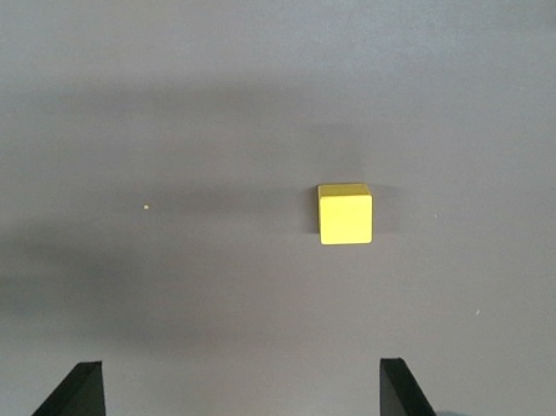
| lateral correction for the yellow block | right |
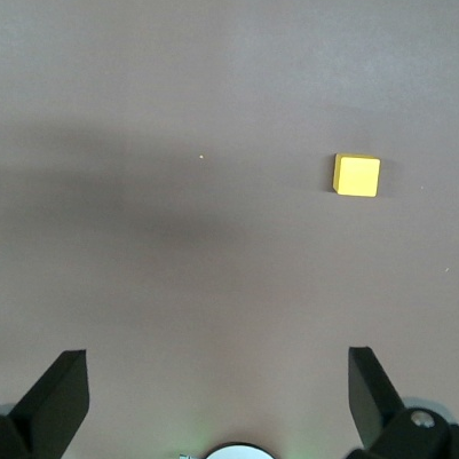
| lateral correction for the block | right |
